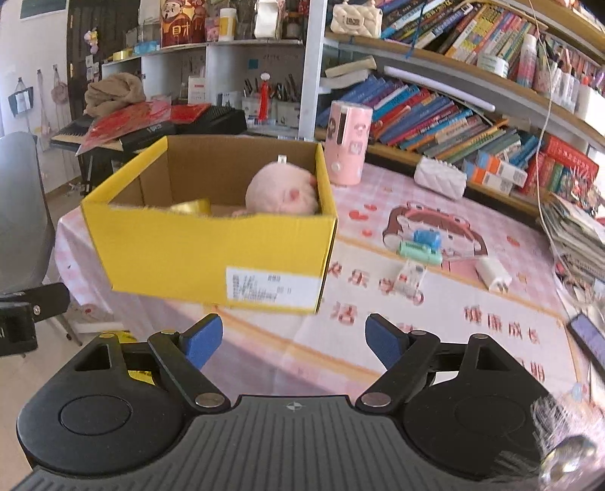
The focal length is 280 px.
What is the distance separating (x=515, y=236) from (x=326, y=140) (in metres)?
0.47

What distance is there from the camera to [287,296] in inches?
10.71

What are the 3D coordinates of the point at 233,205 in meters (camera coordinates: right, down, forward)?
(-0.095, -0.074, 0.447)

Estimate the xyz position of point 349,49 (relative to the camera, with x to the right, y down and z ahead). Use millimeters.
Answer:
(162, -575, 645)

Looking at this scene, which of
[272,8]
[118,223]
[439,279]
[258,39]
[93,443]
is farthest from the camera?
[258,39]

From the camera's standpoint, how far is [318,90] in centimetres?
66.1

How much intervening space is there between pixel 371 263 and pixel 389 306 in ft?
0.25

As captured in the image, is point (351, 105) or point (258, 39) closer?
point (351, 105)

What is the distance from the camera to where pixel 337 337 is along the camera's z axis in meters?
0.27

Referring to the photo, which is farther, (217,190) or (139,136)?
(139,136)

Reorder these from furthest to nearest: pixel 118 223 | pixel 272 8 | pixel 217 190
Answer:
pixel 272 8 > pixel 217 190 > pixel 118 223

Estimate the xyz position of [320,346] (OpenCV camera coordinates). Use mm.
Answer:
(27, 91, 260)

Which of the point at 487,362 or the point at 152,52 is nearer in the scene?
the point at 487,362

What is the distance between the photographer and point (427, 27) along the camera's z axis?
48.2 cm

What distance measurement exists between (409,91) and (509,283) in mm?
547

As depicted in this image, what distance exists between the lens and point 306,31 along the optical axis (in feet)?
2.08

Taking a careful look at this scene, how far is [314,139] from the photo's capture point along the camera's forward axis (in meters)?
0.74

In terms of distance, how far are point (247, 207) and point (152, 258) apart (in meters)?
0.12

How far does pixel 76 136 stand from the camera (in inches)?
32.13

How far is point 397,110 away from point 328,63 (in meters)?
0.24

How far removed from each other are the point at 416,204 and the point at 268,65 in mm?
822

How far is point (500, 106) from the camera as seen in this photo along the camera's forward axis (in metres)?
0.55

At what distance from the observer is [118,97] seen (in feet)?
2.91
